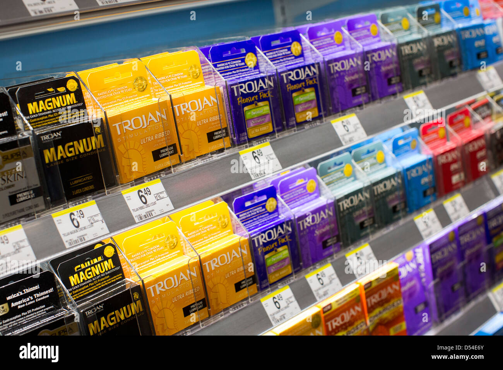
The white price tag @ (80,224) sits 649 mm from the camera.
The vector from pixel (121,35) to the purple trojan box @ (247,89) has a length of 194 mm.
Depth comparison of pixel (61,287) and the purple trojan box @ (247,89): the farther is the purple trojan box @ (247,89).
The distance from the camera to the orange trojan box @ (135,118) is 689 mm.
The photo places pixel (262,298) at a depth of 779 mm.
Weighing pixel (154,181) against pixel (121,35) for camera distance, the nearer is pixel (154,181).
